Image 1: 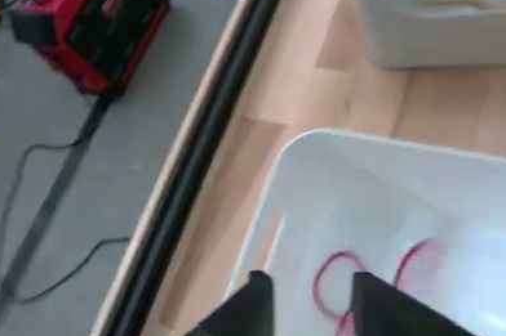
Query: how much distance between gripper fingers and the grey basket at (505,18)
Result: Roughly 22.9 centimetres.
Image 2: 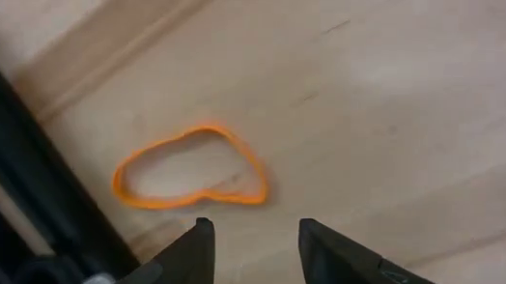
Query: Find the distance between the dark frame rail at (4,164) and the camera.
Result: Roughly 13.4 centimetres.
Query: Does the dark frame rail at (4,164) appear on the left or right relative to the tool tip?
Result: Left.
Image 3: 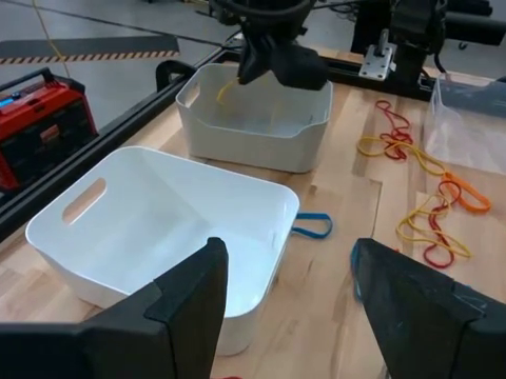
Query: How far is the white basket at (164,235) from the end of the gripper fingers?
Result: Roughly 27.9 centimetres.
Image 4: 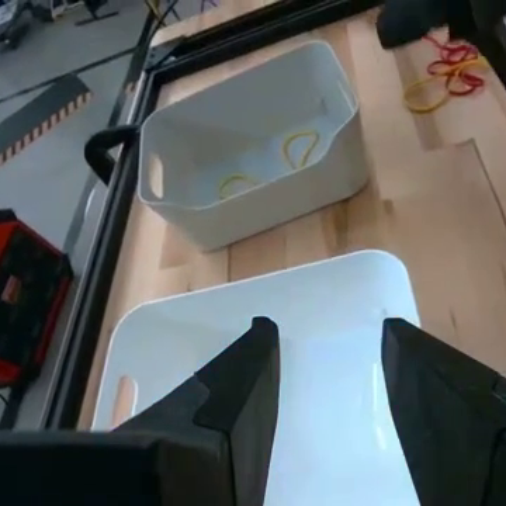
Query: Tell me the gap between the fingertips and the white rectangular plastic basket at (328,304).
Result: Roughly 19.5 centimetres.
